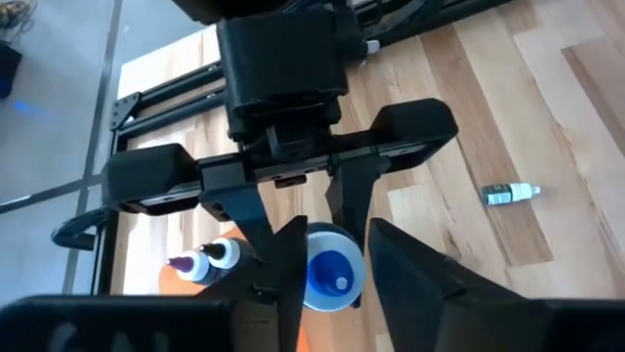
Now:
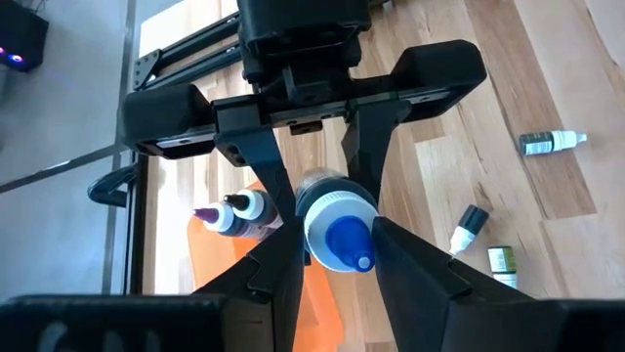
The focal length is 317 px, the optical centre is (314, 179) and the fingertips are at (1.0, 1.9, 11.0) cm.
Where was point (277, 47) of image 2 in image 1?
[262, 109]
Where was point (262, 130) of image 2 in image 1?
[246, 187]
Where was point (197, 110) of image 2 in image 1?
[182, 168]
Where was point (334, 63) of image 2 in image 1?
[316, 122]
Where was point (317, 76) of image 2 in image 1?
[300, 134]
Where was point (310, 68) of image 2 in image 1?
[292, 127]
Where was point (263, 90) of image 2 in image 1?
[247, 147]
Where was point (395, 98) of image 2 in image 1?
[375, 152]
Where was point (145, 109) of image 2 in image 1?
[130, 170]
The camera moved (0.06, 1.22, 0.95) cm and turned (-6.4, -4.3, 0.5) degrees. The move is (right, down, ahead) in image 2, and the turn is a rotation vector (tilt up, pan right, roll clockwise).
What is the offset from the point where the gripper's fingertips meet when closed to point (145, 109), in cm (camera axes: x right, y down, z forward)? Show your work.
Match in image 1: (130, 170)
Lens distortion: small
Corrected for the turn = (130, 170) rotated by (6.4, 4.3, -0.5) degrees = (159, 137)
Shift in y = 137 − 109 = 28 px
Pixels from centre = 137 − 179 = -42 px
Depth = (focal length × move down − pixels from centre × move ahead) / shift = (317 × 1.22 − (-42) × 0.95) / 28 = (386.74 − (-39.9)) / 28 = 426.64 / 28 = 15.2 cm
Right of the camera = (x − centre x) × depth / focal length = (145 − 314) × 15.2 / 317 = -8.1 cm
Down from the camera = (y − centre y) × depth / focal length = (109 − 179) × 15.2 / 317 = -3.4 cm
From the fingertips = (right, down, depth) − fingertips = (-8.1, -3.4, 15.2) − (1.0, 1.9, 11.0) = (-9.1, -5.3, 4.2) cm
Would closing now pinch that exact spot? no
